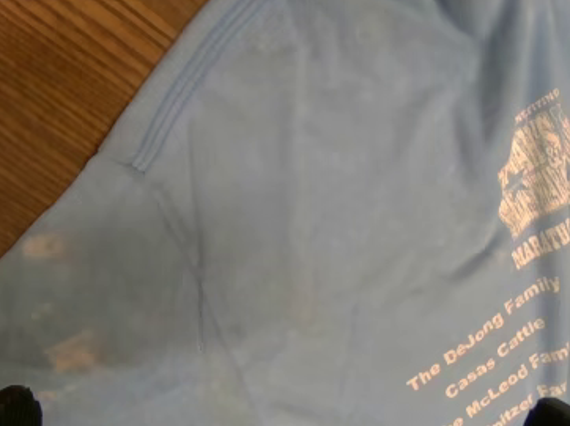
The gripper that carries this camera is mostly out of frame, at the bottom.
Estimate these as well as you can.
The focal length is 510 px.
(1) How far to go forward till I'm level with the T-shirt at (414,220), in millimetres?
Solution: Approx. 177mm.
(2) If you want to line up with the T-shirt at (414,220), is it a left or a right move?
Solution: For the T-shirt at (414,220), it's right.
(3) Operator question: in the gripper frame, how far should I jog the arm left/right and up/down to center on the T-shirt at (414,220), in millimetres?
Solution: It's 70mm to the right and 41mm down in the gripper's frame.
